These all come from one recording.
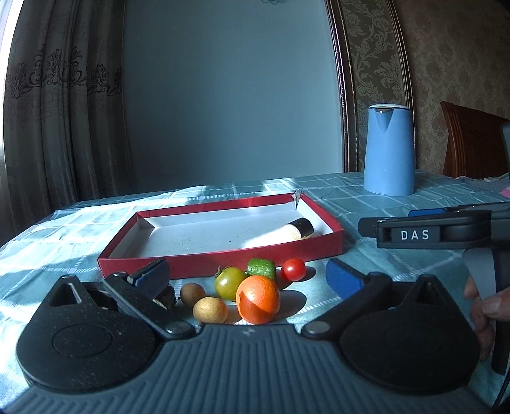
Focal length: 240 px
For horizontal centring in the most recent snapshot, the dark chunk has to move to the right.
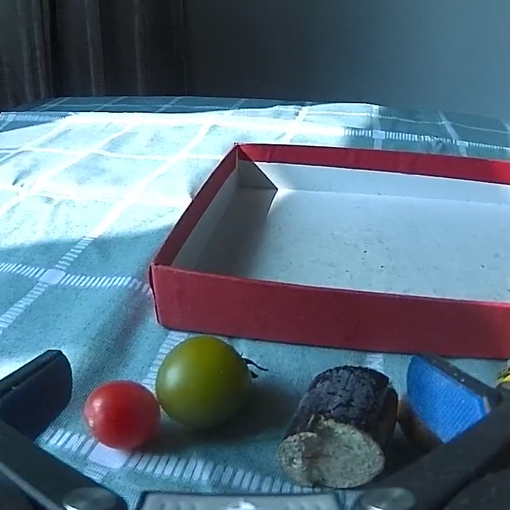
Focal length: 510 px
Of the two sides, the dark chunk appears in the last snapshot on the right.
